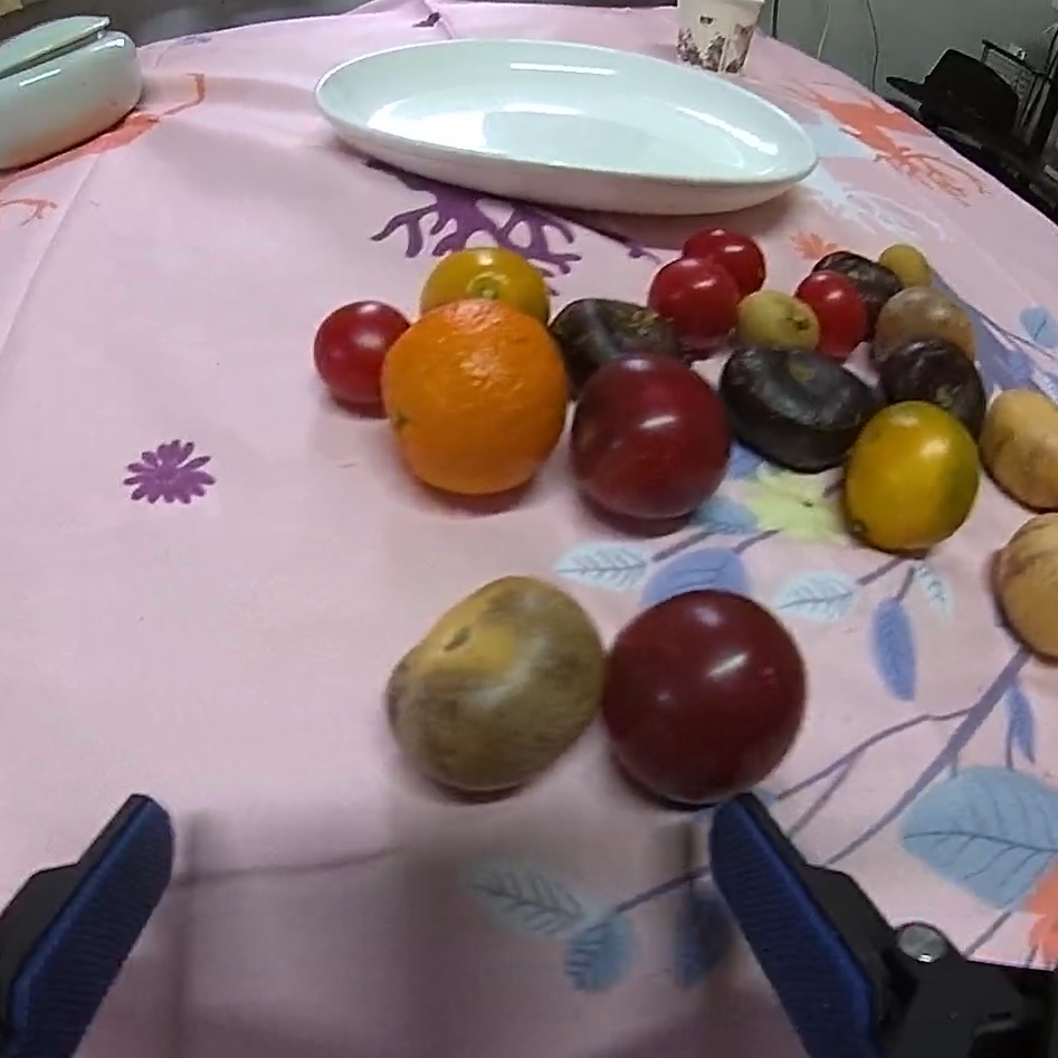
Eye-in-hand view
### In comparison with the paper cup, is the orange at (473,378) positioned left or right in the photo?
left

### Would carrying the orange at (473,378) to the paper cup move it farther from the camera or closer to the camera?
farther

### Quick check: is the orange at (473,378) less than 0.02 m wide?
no

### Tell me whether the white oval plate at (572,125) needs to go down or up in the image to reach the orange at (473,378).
down

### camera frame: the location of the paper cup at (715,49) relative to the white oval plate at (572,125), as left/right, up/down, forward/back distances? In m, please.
0.139 m to the right, 0.166 m up and 0.065 m forward

